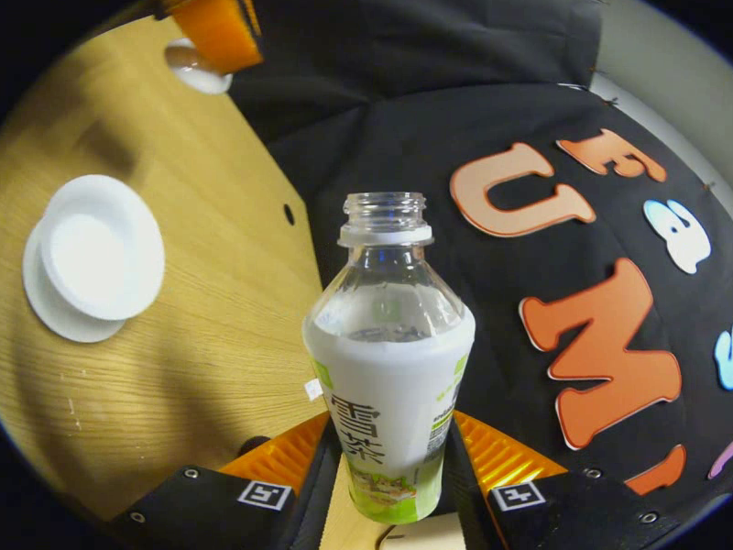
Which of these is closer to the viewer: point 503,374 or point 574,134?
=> Point 503,374
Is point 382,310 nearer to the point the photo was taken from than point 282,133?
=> Yes
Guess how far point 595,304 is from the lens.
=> 391mm
